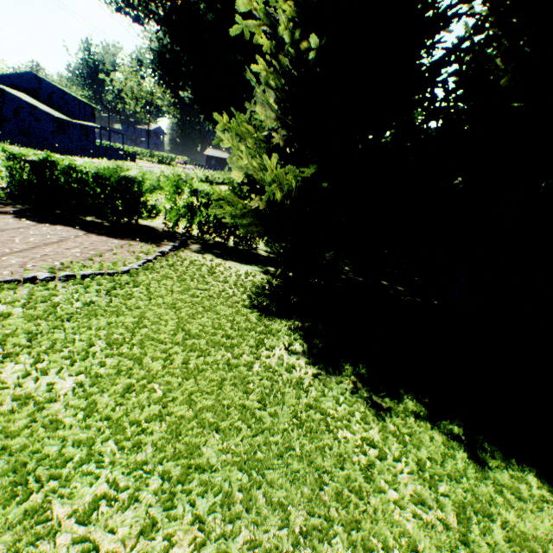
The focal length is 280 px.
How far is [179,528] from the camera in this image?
1998 millimetres

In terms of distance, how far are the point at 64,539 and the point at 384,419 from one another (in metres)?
3.09

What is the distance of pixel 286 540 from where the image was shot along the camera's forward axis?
2082 millimetres

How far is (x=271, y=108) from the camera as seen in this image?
17.2 ft

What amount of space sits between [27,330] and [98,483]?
2.49 metres

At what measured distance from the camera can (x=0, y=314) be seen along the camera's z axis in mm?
3850

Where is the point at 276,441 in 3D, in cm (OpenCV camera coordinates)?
(0, 167, 278)

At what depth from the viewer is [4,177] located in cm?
994

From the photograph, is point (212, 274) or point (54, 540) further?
point (212, 274)

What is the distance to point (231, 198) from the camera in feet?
21.5

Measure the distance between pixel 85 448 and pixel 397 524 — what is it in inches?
108

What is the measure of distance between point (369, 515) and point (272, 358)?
215cm

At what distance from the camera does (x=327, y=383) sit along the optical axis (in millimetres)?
3711

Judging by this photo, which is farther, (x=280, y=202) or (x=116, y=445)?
(x=280, y=202)

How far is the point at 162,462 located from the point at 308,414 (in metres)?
1.55

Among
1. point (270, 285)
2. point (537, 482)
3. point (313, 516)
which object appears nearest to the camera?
point (313, 516)

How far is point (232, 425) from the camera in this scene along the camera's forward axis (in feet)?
9.33

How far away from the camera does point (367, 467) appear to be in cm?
271

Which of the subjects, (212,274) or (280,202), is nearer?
(280,202)

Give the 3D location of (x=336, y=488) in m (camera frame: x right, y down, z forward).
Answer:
(0.53, 1.89, 2.46)

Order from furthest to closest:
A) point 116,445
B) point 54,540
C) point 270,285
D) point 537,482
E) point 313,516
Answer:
point 270,285 > point 537,482 > point 116,445 > point 313,516 > point 54,540

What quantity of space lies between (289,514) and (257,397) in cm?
120

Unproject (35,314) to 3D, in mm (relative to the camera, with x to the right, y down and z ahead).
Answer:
(-3429, 536, 3939)
